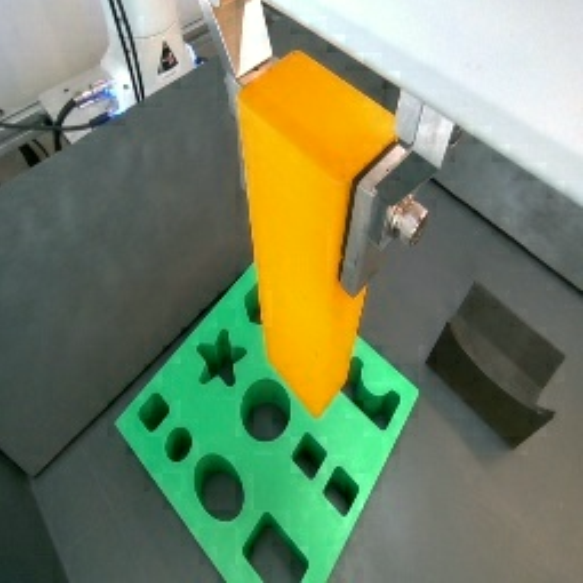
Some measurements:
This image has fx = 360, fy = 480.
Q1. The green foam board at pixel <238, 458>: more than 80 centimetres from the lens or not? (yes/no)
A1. No

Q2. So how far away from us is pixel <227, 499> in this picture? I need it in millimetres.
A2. ~382 millimetres

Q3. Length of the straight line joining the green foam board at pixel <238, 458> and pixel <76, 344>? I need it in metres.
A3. ~0.214 metres

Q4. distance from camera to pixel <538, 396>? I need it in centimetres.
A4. ~44.5 centimetres

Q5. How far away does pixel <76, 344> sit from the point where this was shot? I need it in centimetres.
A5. ~40.1 centimetres

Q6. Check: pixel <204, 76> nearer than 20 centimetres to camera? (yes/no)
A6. No

